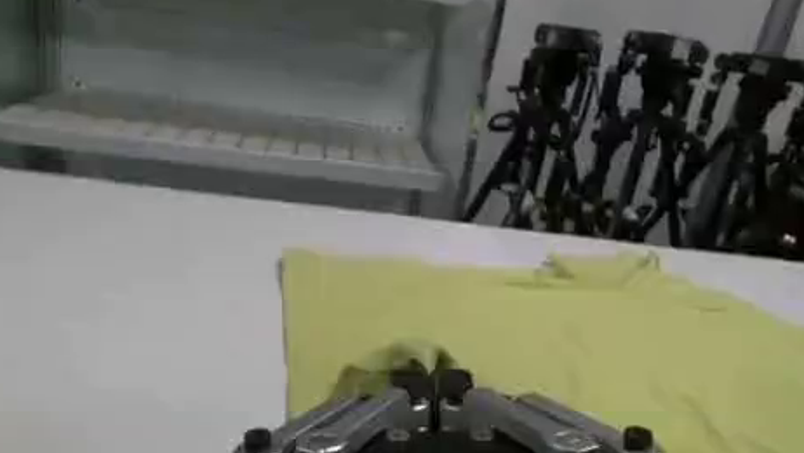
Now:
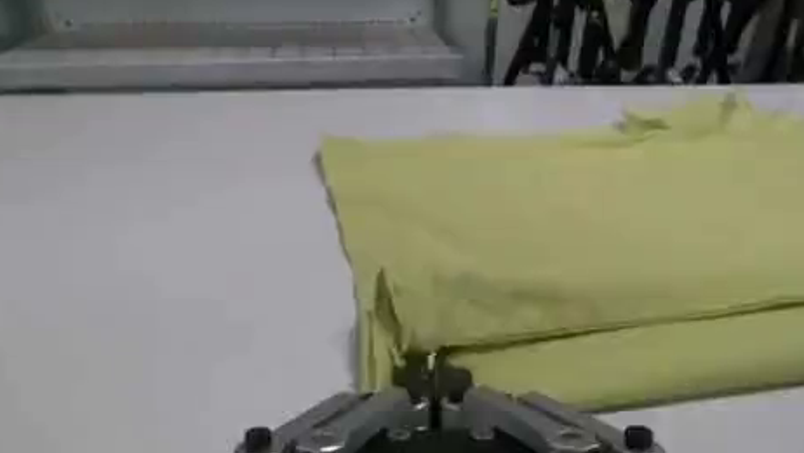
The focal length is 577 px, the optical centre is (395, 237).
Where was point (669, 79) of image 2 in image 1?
[624, 215]
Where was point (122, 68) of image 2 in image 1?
[125, 140]
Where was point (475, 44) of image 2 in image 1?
[455, 159]
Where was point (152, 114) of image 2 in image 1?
[155, 208]
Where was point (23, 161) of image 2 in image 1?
[37, 243]
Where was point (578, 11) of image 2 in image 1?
[549, 148]
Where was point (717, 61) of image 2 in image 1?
[669, 205]
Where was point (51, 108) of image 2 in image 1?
[64, 189]
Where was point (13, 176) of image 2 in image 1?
[27, 259]
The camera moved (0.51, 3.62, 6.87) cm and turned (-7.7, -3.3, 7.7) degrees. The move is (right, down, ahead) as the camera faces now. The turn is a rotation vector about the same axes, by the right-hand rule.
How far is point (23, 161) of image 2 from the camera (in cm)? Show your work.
Match in image 1: (37, 243)
Lens distortion: small
Corrected for the turn = (37, 243) rotated by (7.7, 3.3, -7.7) degrees = (79, 211)
Parallax in x = 79 - 23 = 56 px
Pixels from centre = 79 - 395 = -316 px
Depth = (focal length × move right - pixels from centre × move ahead) / parallax = (577 × 0.51 - (-316) × 6.87) / 56 = (294.27 - (-2170.92)) / 56 = 2465.19 / 56 = 44.0 cm
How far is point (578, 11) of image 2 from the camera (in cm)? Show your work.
Match in image 1: (549, 148)
Lens distortion: small
Corrected for the turn = (549, 148) rotated by (7.7, 3.3, -7.7) degrees = (571, 41)
Parallax in y = 41 - 11 = 30 px
Pixels from centre = 41 - 237 = -196 px
Depth = (focal length × move down - pixels from centre × move ahead) / parallax = (577 × 3.62 - (-196) × 6.87) / 30 = (2088.74 - (-1346.52)) / 30 = 3435.26 / 30 = 114.5 cm
